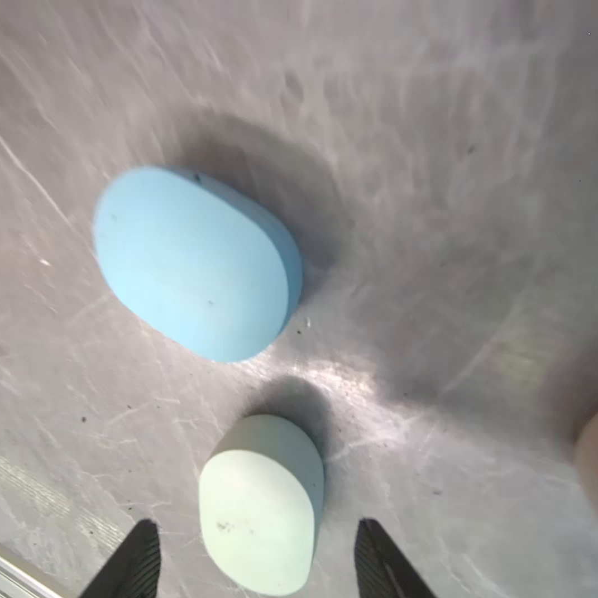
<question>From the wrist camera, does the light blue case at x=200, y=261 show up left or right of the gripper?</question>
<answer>left</answer>
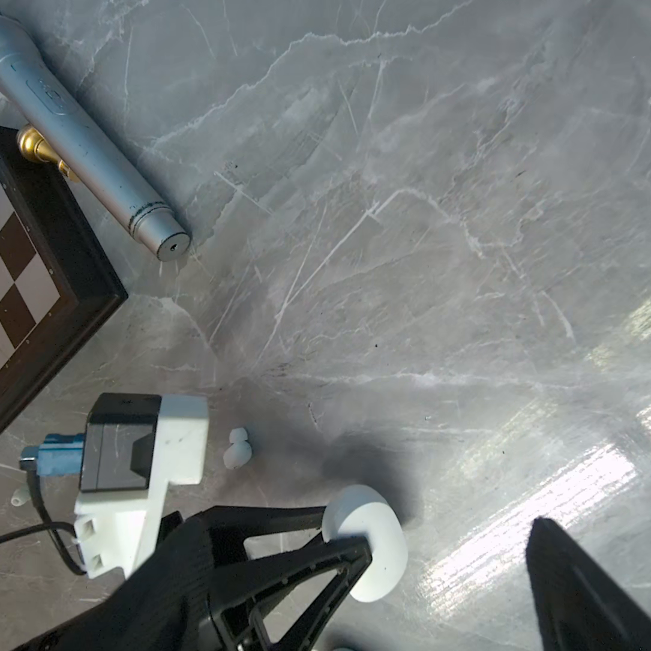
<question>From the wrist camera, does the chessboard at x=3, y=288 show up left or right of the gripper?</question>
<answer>left</answer>
